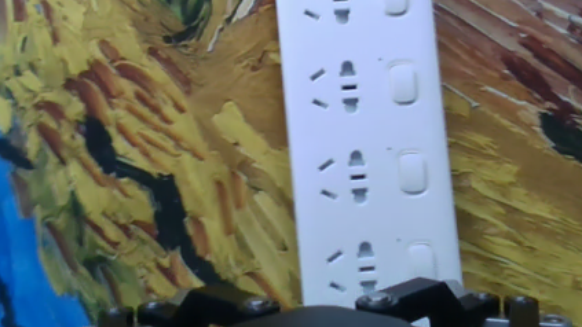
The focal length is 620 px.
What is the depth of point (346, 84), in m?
0.287
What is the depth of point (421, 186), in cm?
28.5
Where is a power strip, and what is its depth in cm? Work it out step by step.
Pixel: (374, 215)
Edge pixels: (288, 122), (442, 109)
Span in pixels = √((442 - 288)² + (122 - 109)²) = 155 px
Real span ≈ 7.1 cm
Depth = focal length · real span / span in pixels = 620 · 7.1 / 155 = 28.4 cm
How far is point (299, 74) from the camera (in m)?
0.287
